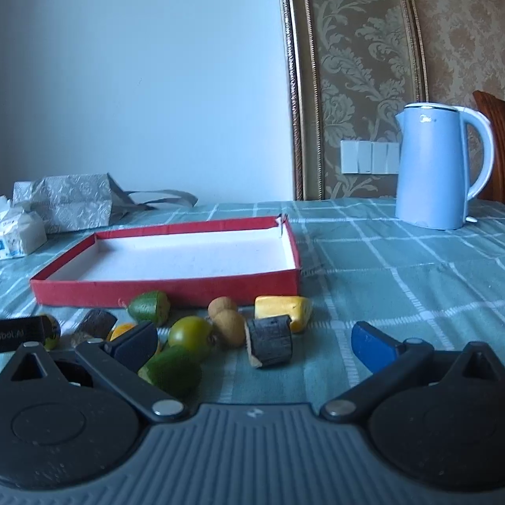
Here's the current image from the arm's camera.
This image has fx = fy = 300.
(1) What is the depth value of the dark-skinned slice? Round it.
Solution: 8 in
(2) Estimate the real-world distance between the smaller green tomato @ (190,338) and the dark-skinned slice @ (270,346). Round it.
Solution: 2 in
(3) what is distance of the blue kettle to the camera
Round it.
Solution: 17 in
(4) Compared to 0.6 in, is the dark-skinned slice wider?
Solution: yes
